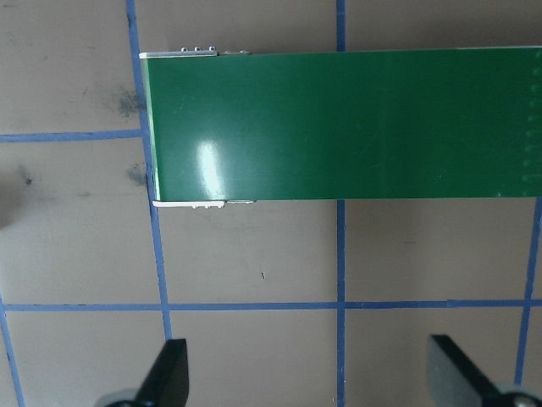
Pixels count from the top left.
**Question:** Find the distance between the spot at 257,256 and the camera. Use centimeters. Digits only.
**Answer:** 51.5

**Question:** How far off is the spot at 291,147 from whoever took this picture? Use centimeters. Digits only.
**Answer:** 41.1

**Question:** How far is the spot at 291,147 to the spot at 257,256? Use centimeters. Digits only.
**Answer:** 17.1

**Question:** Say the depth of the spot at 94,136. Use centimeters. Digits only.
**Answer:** 49.2

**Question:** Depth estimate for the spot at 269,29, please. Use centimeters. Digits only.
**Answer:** 45.2

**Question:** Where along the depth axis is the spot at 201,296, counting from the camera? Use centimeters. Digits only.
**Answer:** 53.3

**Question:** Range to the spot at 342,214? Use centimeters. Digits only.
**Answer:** 49.6

